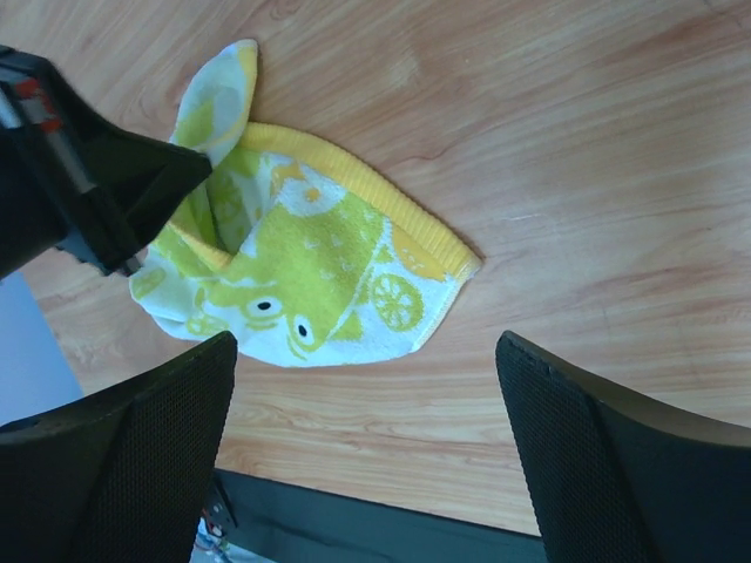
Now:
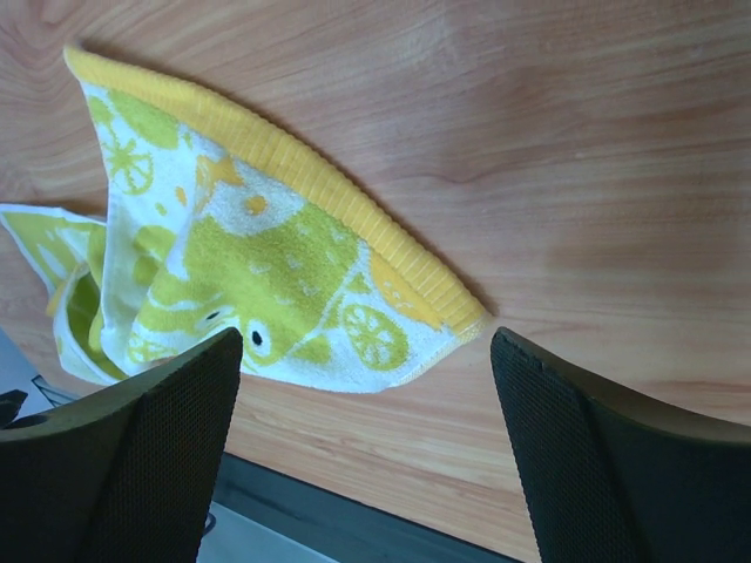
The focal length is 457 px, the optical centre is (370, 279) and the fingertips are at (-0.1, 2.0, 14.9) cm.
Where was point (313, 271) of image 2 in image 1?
[350, 249]
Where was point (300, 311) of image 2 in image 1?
[339, 286]
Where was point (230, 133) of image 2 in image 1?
[297, 148]
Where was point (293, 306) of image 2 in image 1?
[334, 281]
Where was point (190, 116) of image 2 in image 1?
[270, 145]
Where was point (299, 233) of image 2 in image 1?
[341, 218]
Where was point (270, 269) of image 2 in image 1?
[319, 244]
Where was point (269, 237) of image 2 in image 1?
[320, 218]
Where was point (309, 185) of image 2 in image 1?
[348, 178]
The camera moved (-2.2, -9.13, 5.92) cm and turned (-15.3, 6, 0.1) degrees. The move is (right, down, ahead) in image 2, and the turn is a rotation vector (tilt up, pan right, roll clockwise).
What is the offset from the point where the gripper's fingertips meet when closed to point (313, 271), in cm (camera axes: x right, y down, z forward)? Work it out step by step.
Match in image 1: (350, 249)
Lens distortion: small
Corrected for the turn = (350, 249) rotated by (15.3, -6, -0.1) degrees = (299, 120)
Parallax in y = 120 − 271 = -151 px
Pixels from centre = 120 − 279 = -159 px
Depth = (focal length × move down − pixels from centre × move ahead) / parallax = (457 × (-9.13) − (-159) × 5.92) / (-151) = (-4172.41 − (-941.28)) / (-151) = -3231.13 / (-151) = 21.4 cm
Right of the camera = (x − centre x) × depth / focal length = (313 − 370) × 21.4 / 457 = -2.7 cm
Down from the camera = (y − centre y) × depth / focal length = (271 − 279) × 21.4 / 457 = -0.4 cm
Offset = (right, down, depth) − fingertips = (-2.7, -0.4, 21.4) − (-0.1, 2.0, 14.9) = (-2.6, -2.4, 6.5) cm
Between the fingers? no
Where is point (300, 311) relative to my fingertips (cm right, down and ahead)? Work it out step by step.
Match in image 1: (339, 286)
Lens distortion: small
Corrected for the turn = (339, 286) rotated by (15.3, -6, -0.1) degrees = (288, 161)
Parallax in y = 161 − 311 = -150 px
Pixels from centre = 161 − 279 = -118 px
Depth = (focal length × move down − pixels from centre × move ahead) / parallax = (457 × (-9.13) − (-118) × 5.92) / (-150) = (-4172.41 − (-698.56)) / (-150) = -3473.85 / (-150) = 23.2 cm
Right of the camera = (x − centre x) × depth / focal length = (300 − 370) × 23.2 / 457 = -3.6 cm
Down from the camera = (y − centre y) × depth / focal length = (311 − 279) × 23.2 / 457 = 1.6 cm
Offset = (right, down, depth) − fingertips = (-3.6, 1.6, 23.2) − (-0.1, 2.0, 14.9) = (-3.5, -0.4, 8.3) cm
Between the fingers? no
